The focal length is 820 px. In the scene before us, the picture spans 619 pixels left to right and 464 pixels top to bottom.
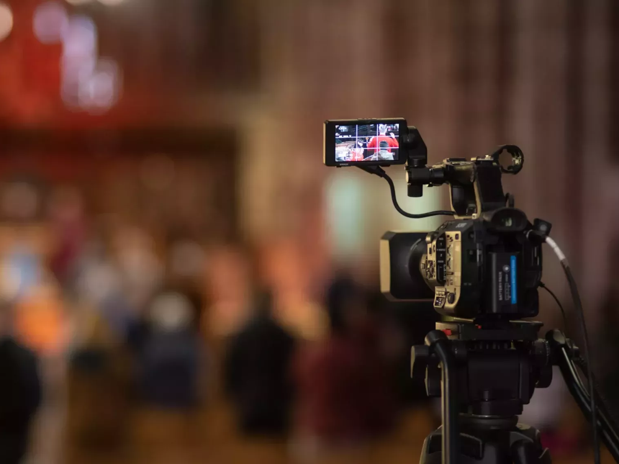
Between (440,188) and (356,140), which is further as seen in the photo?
(440,188)

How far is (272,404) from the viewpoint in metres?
6.99

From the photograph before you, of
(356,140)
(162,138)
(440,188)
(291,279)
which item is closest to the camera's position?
(356,140)

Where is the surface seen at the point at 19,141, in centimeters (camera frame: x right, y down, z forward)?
(-492, -153, 1374)

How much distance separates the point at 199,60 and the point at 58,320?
4651 millimetres

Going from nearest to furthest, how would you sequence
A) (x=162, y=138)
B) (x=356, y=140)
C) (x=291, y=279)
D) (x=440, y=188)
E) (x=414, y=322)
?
(x=356, y=140) < (x=414, y=322) < (x=440, y=188) < (x=291, y=279) < (x=162, y=138)

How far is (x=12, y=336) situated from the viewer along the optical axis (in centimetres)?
480

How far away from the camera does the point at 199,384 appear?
8212 millimetres

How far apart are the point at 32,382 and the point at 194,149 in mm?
9824

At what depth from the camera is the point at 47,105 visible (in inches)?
492

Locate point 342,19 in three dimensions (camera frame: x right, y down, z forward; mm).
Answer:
(438, -2805, 10800)

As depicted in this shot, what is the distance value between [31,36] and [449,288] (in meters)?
11.5

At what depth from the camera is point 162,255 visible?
13.5 meters

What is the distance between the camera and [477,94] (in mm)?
7343

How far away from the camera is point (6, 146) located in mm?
13761

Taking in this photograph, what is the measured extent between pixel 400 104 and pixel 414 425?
3.72 metres

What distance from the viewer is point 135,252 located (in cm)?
1199

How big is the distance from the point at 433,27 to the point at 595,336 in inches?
156

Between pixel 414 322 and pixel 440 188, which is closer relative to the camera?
pixel 414 322

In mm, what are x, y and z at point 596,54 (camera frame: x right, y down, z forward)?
(2032, -1257, 5867)

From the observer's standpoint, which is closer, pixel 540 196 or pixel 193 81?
pixel 540 196

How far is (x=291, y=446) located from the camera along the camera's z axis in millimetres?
6905

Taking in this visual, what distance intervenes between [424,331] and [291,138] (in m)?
6.93
